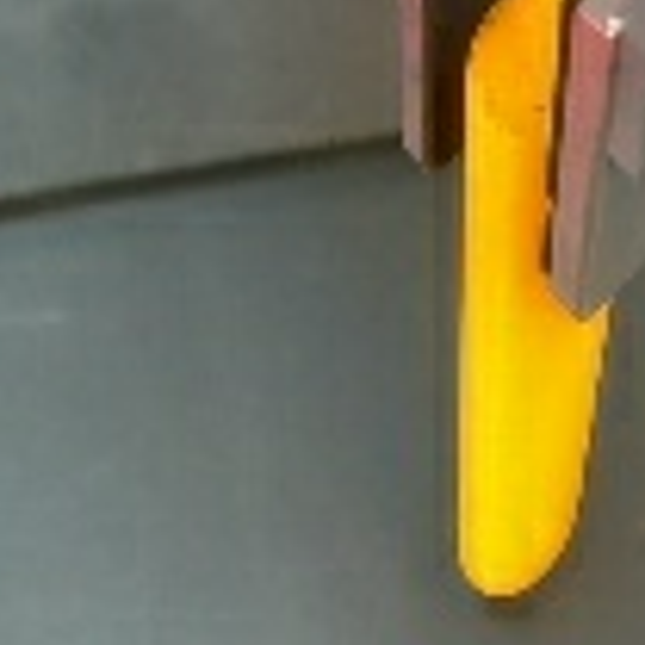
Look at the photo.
[request] Which sits closer to the camera, pixel [362, 350] or pixel [505, 573], in this frame?
Options: pixel [362, 350] | pixel [505, 573]
[reply] pixel [505, 573]
[request] What's the depth to pixel [120, 182]?
Options: 0.286 m | 1.052 m | 0.549 m
[reply] 0.286 m
[request] How far is pixel [437, 437] from where the picture was taken?
Options: 0.478 m | 0.242 m | 0.062 m | 0.123 m
[reply] 0.242 m
[request] What is the distance between the camera and pixel [536, 604]?
Options: 0.107 m | 0.445 m | 0.219 m
[reply] 0.219 m
[request] How far is pixel [145, 362] away from pixel [536, 604]?
Options: 0.018 m | 0.111 m | 0.033 m | 0.060 m
[reply] 0.111 m
[request] Now determine: pixel [635, 524] or pixel [145, 362], which is farther from the camera?
Options: pixel [145, 362] | pixel [635, 524]
[reply] pixel [145, 362]
[request] how far apart pixel [505, 573] and pixel [635, 524]
Options: 0.019 m | 0.041 m | 0.090 m
[reply] 0.041 m
